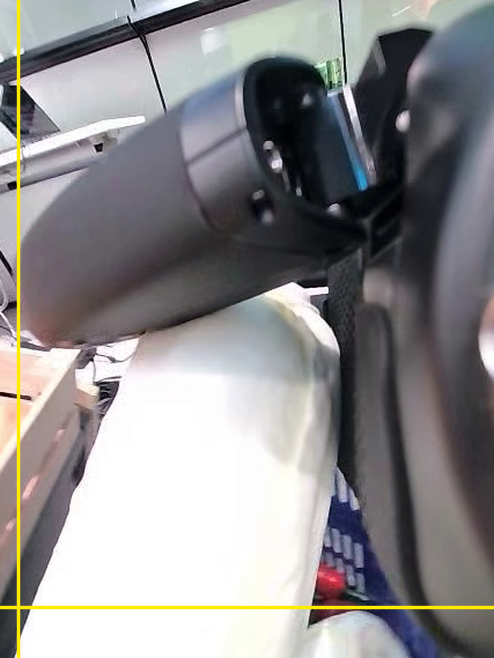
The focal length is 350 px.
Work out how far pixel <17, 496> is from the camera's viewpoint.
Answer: 292 mm
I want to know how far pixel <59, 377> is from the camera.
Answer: 347 mm
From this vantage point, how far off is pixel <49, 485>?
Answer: 349 mm
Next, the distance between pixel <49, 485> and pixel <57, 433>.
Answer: 52 mm
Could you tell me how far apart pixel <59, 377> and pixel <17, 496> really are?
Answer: 110 mm
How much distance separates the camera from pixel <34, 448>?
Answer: 311 mm
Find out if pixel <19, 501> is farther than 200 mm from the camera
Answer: yes
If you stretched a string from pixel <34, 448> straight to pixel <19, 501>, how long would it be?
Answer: 44 mm
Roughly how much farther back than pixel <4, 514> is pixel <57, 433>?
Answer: 83 mm
